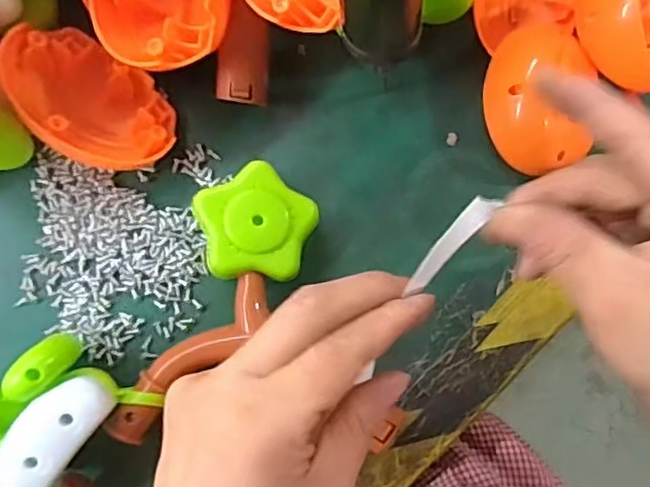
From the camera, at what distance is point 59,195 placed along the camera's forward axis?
1.293 ft

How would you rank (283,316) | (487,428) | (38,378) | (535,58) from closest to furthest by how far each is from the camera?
(283,316) → (38,378) → (535,58) → (487,428)

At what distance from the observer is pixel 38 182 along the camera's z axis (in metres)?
0.40

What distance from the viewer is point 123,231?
38.9 centimetres

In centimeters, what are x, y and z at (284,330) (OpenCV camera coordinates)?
(-1.2, 3.0, 20.1)

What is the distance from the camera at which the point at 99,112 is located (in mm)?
400

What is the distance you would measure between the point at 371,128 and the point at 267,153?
0.07 metres

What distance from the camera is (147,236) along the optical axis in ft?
1.28

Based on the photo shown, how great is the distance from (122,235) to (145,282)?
0.03m

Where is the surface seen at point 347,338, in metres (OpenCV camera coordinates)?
(0.009, 0.033, 0.201)

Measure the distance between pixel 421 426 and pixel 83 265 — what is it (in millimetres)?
226

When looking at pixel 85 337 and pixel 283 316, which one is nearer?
pixel 283 316

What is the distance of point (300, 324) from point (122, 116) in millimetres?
254

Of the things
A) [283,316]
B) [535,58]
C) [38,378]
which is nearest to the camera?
[283,316]

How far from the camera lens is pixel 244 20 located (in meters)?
0.37

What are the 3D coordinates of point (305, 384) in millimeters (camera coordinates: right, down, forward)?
(-5, 45, 190)

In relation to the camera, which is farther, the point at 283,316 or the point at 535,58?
the point at 535,58

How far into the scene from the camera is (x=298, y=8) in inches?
13.33

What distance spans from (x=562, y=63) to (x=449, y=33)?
0.07m

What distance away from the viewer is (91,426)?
0.33 meters

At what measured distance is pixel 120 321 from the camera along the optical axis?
1.251 ft

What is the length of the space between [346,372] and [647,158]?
0.389ft
